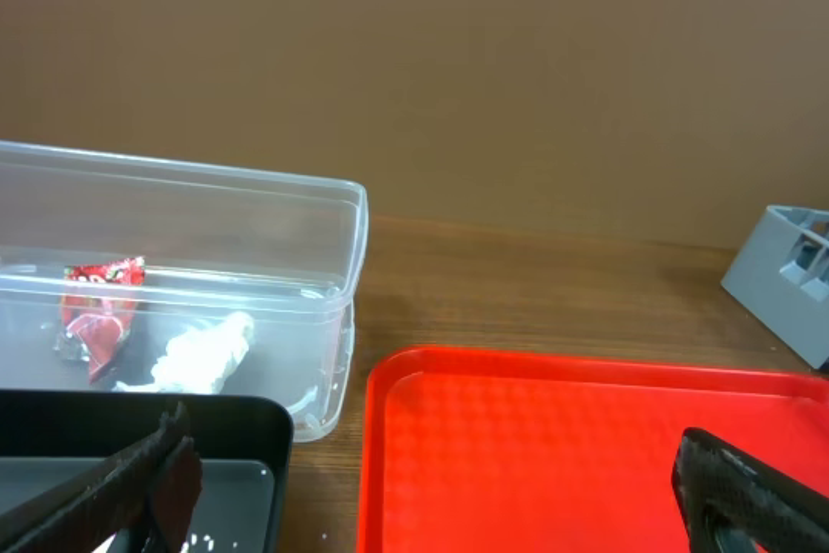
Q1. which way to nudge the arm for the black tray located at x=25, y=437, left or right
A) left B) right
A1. A

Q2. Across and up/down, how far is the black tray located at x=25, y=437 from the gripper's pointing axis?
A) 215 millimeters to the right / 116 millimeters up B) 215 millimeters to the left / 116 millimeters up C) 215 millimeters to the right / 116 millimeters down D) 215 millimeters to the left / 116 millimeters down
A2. D

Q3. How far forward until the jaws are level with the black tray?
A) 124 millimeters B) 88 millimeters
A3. A

